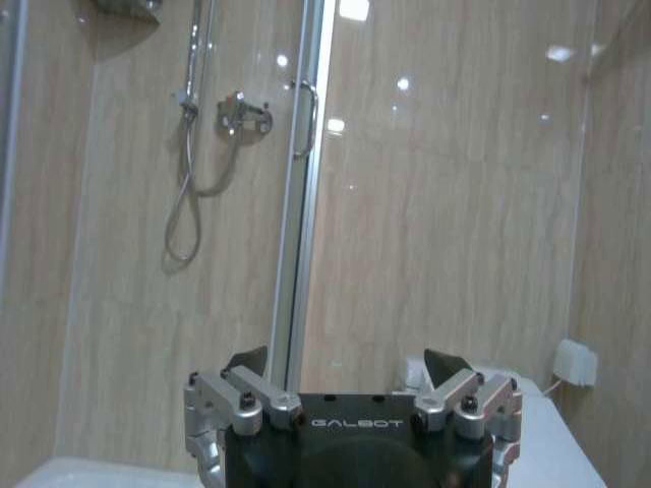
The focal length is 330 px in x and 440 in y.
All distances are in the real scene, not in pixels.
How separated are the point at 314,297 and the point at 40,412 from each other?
96.0cm

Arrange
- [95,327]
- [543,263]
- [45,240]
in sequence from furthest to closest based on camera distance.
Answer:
[543,263] > [95,327] > [45,240]

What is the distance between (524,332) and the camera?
4.348 feet

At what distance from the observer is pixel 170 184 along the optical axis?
123.0 cm

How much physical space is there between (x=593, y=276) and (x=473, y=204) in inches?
18.88

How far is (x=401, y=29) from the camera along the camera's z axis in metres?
1.317

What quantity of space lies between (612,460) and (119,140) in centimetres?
191.5

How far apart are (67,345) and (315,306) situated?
0.899 metres

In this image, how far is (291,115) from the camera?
48.69 inches

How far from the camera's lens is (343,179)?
1289 millimetres

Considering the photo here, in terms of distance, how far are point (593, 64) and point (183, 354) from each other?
72.53 inches

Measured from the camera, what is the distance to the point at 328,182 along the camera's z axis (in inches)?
50.42

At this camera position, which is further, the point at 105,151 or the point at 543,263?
the point at 543,263

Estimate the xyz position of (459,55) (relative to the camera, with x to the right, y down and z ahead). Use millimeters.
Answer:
(521, -582, 1333)

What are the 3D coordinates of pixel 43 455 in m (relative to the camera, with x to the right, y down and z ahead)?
(-0.982, 0.536, 1.125)

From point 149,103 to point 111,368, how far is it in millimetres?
746

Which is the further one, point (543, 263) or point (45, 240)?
point (543, 263)

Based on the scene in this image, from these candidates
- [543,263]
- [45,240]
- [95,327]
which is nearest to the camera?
[45,240]

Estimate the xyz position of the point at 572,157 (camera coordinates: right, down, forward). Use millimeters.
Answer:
(998, -279, 1359)

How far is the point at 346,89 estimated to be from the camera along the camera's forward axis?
129.7cm

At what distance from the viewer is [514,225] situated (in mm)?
1336

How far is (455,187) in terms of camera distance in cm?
132.3
